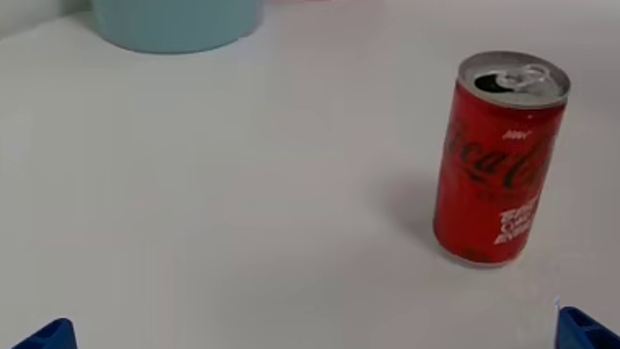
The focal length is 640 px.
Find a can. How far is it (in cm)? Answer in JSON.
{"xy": [503, 128], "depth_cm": 28.9}
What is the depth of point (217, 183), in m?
0.40
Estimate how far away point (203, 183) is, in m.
0.40
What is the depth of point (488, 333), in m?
0.31
